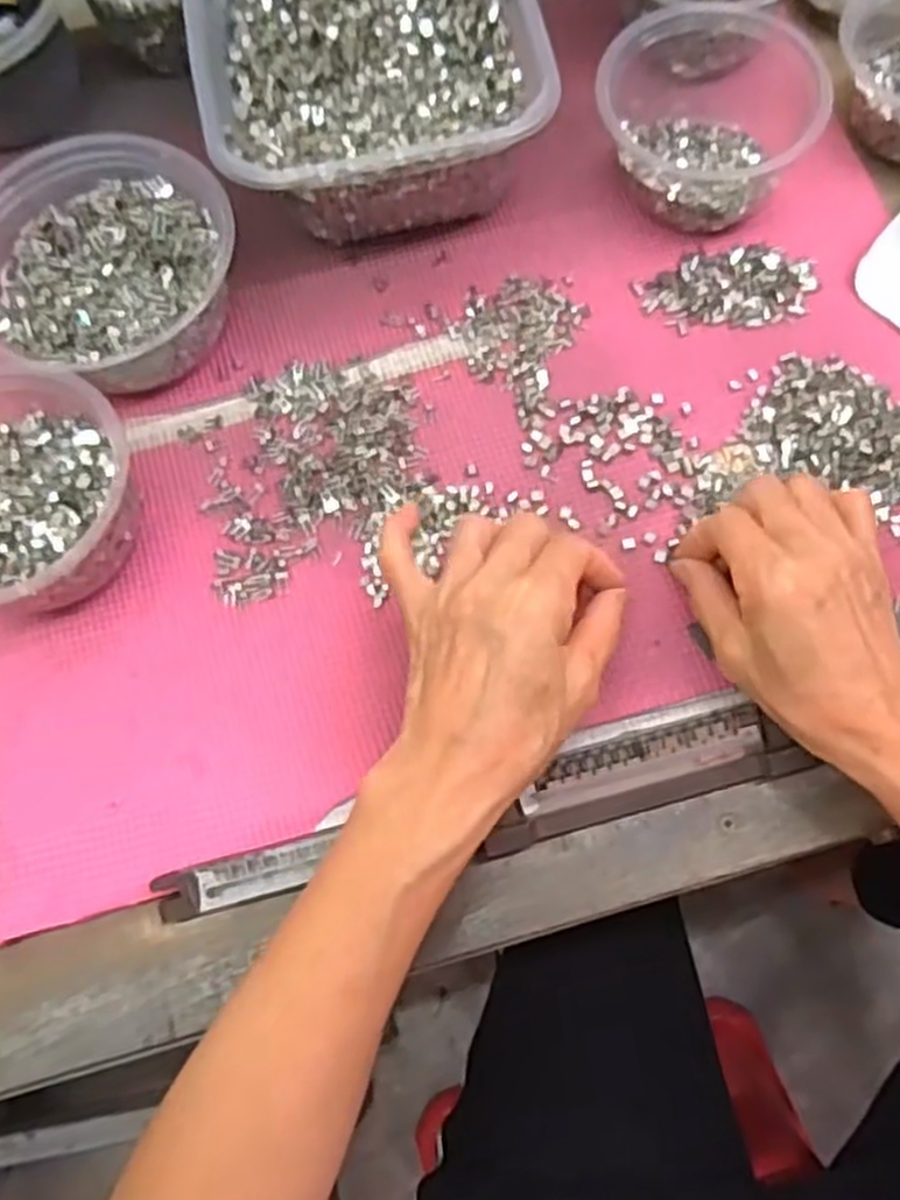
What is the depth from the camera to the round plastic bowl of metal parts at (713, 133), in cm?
47.4
